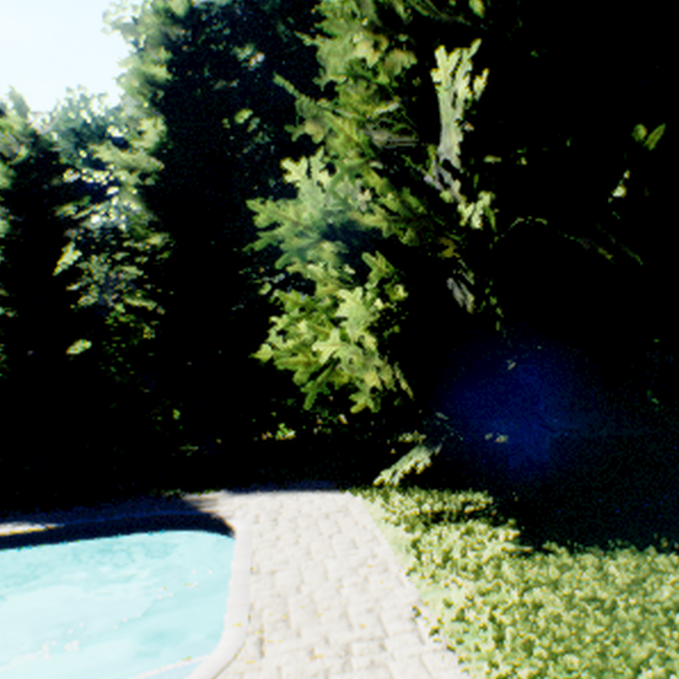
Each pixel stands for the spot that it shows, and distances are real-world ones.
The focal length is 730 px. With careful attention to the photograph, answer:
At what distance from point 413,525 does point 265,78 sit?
2414 cm

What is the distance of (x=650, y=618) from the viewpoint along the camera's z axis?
8.64 m

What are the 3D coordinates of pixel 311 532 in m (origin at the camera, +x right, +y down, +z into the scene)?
(-0.47, 3.67, 14.28)

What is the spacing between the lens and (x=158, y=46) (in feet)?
78.7

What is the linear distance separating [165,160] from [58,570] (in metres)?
13.0

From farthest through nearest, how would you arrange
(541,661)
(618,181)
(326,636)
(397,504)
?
1. (397,504)
2. (618,181)
3. (326,636)
4. (541,661)

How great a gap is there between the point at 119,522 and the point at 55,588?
6.16 feet

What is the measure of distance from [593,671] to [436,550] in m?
4.81

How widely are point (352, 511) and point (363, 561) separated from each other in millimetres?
3453

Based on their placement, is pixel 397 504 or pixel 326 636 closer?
pixel 326 636

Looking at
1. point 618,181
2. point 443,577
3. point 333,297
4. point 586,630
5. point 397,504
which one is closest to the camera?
point 586,630

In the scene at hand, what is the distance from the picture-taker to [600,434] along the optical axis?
22.4 metres

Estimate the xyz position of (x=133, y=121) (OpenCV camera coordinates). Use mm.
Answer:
(-6932, -7485, 25430)

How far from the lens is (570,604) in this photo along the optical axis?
933 cm

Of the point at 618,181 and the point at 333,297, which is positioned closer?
the point at 618,181

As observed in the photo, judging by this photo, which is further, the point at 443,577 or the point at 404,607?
the point at 443,577

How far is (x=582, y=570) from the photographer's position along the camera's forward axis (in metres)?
10.5

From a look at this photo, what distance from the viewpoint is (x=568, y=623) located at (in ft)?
28.8

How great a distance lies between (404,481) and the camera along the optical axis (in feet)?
59.0

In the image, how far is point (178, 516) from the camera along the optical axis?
55.0 ft

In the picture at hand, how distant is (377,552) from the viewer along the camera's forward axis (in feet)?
41.1

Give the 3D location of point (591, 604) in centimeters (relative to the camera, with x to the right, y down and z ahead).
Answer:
(326, 339, 924)

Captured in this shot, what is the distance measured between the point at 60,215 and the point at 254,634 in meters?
19.6
